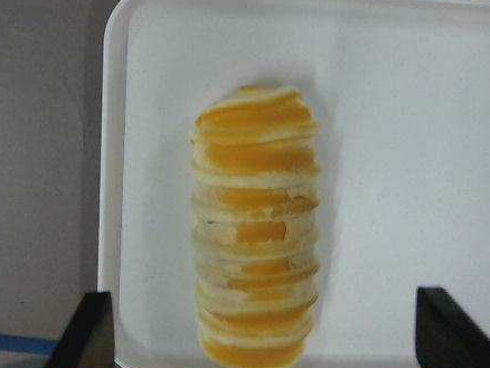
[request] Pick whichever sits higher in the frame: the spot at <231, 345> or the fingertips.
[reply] the fingertips
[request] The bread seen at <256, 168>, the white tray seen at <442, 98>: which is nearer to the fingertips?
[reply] bread
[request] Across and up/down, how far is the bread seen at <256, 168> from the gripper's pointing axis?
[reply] 0.2 inches right, 1.0 inches up
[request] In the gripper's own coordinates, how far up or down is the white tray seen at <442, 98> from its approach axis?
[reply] 2.2 inches up
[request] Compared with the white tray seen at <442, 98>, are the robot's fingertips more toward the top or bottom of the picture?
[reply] bottom
